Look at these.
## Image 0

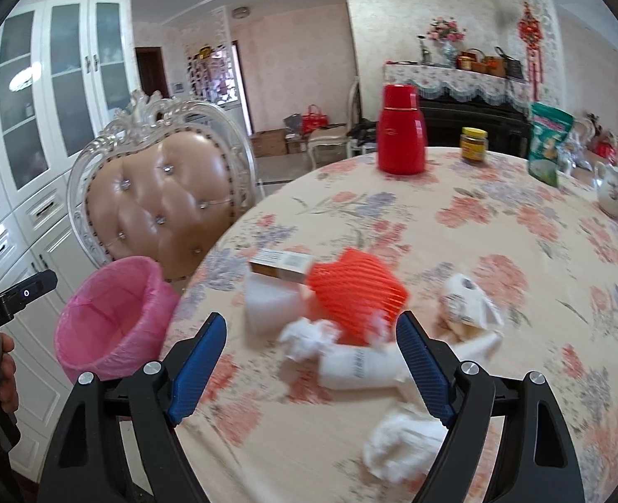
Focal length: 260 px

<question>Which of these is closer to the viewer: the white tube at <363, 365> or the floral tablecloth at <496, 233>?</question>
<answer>It looks like the white tube is nearer.</answer>
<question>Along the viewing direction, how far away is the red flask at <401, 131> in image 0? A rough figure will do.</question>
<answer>It's 55 cm away.</answer>
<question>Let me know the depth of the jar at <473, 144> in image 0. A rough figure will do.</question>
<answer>About 61 cm from the camera.</answer>
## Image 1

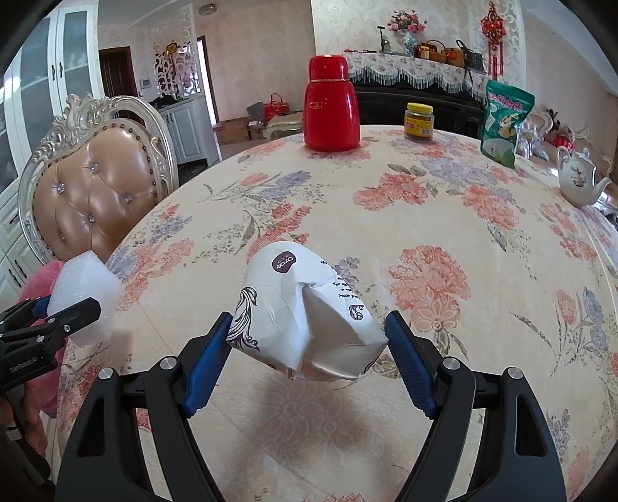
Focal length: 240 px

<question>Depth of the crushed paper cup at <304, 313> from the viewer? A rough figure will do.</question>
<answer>Its depth is about 10 cm.</answer>
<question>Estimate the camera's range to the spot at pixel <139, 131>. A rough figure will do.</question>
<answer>Roughly 41 cm.</answer>
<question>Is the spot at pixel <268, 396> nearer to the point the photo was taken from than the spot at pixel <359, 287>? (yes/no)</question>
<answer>Yes</answer>
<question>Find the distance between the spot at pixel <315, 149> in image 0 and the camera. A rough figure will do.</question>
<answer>Roughly 286 cm from the viewpoint.</answer>
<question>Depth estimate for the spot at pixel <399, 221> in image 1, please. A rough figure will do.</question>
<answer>About 30 cm from the camera.</answer>
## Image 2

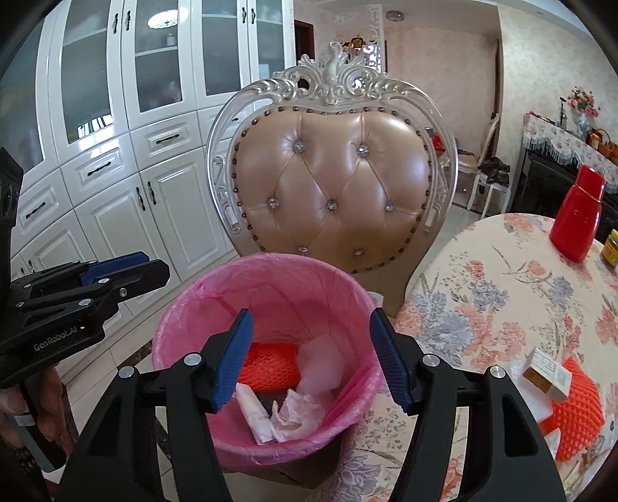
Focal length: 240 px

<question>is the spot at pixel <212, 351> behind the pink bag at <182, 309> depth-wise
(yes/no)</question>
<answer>No</answer>
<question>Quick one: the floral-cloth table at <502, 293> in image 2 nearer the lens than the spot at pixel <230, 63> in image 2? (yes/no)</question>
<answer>Yes</answer>
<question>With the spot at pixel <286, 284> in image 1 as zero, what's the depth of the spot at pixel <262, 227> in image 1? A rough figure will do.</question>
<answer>21 cm more distance.</answer>
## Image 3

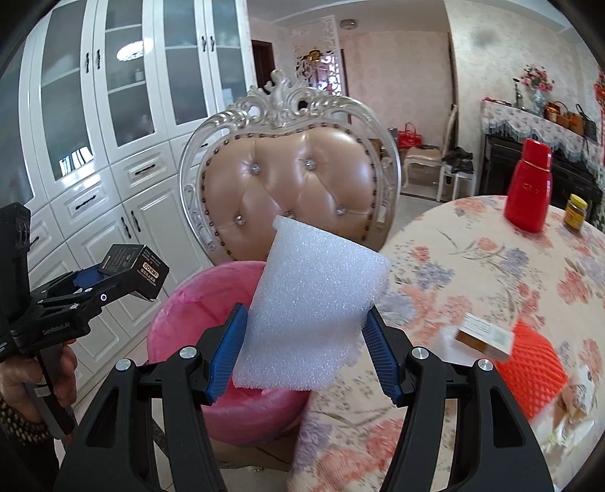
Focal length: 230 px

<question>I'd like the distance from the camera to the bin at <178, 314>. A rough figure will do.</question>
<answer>Its depth is about 31 cm.</answer>
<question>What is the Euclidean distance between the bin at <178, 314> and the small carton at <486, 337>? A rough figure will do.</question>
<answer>Best guess: 40 cm.</answer>
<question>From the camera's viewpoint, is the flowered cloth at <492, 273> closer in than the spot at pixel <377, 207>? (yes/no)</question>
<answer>Yes</answer>
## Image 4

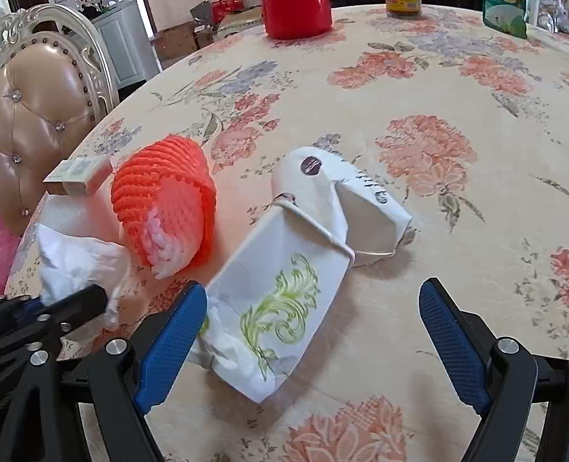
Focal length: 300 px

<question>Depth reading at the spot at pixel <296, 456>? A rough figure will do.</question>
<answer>12 cm from the camera.</answer>
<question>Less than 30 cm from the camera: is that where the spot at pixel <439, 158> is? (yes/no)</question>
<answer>Yes</answer>
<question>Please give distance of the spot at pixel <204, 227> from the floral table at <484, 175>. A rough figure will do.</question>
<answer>roughly 22 cm</answer>
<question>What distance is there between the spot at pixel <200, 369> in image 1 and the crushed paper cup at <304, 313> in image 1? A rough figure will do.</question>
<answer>5 cm</answer>
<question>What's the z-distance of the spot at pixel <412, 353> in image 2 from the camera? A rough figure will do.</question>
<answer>That's 8 cm.</answer>
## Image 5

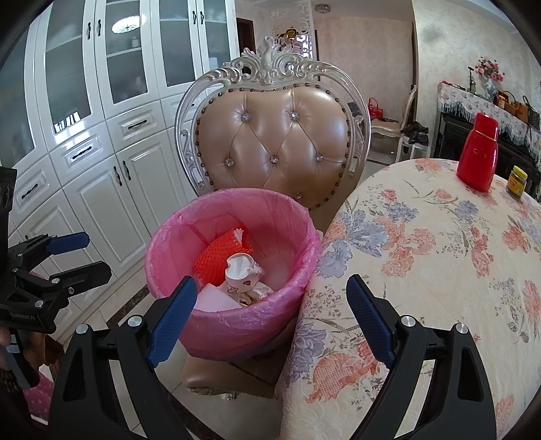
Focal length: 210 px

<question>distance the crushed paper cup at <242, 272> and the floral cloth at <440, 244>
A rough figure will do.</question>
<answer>It comes to 34 cm.</answer>
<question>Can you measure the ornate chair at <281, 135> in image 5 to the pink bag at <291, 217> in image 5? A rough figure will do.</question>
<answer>28 cm or so.</answer>
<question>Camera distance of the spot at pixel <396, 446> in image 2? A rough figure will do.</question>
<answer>About 15 cm.</answer>
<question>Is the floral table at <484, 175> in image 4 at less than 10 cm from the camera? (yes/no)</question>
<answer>No</answer>
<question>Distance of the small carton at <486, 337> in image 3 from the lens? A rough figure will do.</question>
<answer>It's 16 cm away.</answer>
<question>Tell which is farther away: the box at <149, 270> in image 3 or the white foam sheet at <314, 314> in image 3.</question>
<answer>The box.</answer>
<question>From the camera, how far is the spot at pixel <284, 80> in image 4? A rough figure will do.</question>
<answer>Roughly 37 cm from the viewpoint.</answer>
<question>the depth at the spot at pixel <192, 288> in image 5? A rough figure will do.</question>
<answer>Depth: 11 cm.</answer>
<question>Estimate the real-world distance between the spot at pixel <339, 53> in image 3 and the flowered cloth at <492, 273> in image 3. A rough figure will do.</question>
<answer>My estimate is 334 cm.</answer>
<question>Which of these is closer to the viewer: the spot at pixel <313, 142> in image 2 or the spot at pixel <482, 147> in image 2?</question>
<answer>The spot at pixel <313, 142> in image 2.</answer>
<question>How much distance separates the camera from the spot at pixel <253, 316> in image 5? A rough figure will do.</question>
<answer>The spot at pixel <253, 316> in image 5 sits about 19 cm away.</answer>
